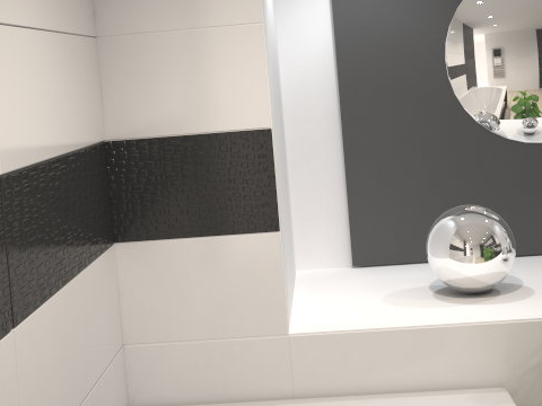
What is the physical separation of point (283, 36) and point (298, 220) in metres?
0.65

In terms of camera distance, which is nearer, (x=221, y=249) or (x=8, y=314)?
(x=8, y=314)

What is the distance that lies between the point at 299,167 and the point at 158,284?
952 mm

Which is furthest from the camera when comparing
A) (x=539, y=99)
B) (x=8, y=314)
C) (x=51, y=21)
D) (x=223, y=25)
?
(x=539, y=99)

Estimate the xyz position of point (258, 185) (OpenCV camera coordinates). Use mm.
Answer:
(-35, -48, 2683)

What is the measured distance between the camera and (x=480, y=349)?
2.71m

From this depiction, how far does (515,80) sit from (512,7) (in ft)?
0.81

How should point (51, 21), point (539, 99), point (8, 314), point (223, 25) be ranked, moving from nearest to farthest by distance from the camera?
1. point (8, 314)
2. point (51, 21)
3. point (223, 25)
4. point (539, 99)

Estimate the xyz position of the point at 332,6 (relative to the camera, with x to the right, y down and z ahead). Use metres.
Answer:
(0.21, -0.68, 3.41)

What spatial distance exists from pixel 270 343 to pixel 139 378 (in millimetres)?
371

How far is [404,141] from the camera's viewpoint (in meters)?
3.46

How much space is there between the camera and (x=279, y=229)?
270 centimetres

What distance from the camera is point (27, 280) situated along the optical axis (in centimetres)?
194

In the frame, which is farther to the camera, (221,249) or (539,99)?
(539,99)

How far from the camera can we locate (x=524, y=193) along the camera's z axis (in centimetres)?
347

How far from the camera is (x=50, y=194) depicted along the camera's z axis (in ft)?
6.97

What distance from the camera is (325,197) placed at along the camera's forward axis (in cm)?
353

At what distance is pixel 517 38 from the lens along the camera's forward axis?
335cm

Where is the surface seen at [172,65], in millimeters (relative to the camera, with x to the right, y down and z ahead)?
(-264, -366, 2651)

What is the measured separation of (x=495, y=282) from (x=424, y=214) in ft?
1.94

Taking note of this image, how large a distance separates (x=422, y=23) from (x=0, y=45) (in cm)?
190

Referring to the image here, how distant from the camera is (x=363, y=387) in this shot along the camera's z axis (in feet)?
9.00
